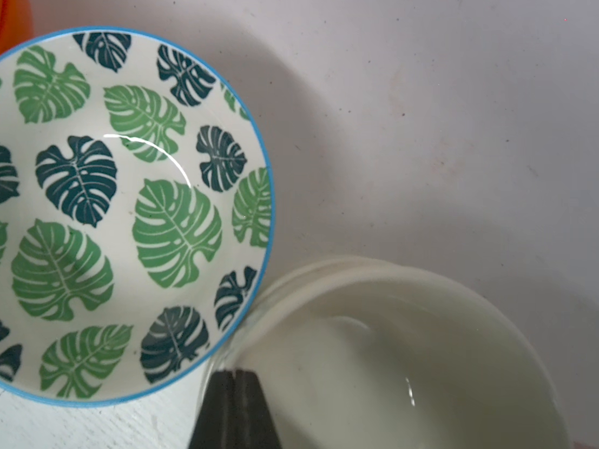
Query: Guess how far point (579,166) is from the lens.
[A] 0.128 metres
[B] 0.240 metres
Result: [B]
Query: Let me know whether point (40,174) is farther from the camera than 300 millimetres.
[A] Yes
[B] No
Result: [B]
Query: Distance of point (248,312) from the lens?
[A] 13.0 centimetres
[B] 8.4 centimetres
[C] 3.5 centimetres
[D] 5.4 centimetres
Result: [A]
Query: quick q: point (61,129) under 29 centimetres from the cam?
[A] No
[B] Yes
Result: [B]
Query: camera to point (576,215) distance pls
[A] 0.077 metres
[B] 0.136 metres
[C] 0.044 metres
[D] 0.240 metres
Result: [D]
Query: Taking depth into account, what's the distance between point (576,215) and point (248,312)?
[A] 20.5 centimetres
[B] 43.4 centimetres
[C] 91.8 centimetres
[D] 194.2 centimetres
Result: [A]
